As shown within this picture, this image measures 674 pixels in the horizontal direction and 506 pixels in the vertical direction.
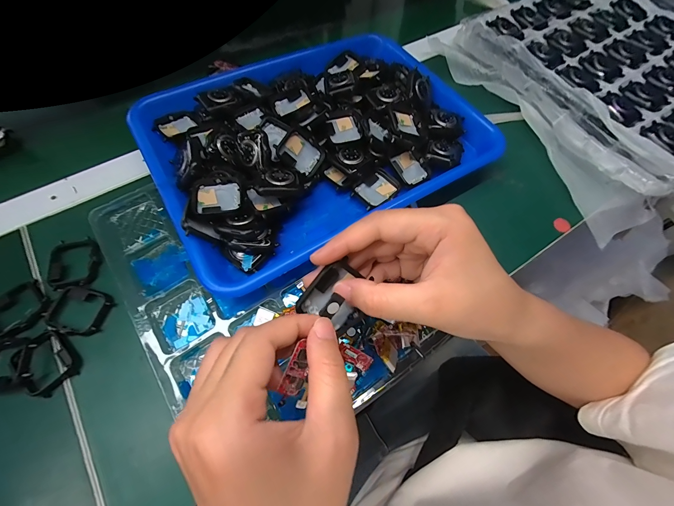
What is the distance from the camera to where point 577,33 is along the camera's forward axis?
366 mm

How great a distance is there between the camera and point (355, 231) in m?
0.166

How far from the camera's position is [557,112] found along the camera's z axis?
0.344 m

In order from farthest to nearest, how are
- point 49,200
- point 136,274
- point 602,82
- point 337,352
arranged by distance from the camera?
1. point 602,82
2. point 49,200
3. point 136,274
4. point 337,352

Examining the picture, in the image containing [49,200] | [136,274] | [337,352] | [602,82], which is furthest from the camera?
[602,82]

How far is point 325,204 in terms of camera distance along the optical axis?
0.295 m

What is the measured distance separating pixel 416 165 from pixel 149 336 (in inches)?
11.50

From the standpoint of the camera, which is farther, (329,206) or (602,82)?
(602,82)

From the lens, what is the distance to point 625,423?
0.216m

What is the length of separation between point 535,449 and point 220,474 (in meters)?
0.317

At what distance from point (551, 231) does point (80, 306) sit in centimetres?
45.4

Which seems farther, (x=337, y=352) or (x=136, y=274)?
(x=136, y=274)

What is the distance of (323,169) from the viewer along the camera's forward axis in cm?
30.1

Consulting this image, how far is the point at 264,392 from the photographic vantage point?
0.413 ft

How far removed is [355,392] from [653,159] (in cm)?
35.8

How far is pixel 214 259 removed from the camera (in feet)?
0.813

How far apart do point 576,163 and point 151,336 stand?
1.514 ft

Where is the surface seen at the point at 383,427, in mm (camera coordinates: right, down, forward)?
(61, 230, 396)

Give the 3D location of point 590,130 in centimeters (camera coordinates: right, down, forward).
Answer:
(27.5, -13.3, 32.5)

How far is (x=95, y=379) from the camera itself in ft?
0.784

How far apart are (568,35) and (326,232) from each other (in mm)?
389

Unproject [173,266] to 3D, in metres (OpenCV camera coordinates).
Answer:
(-0.149, 0.012, 0.275)
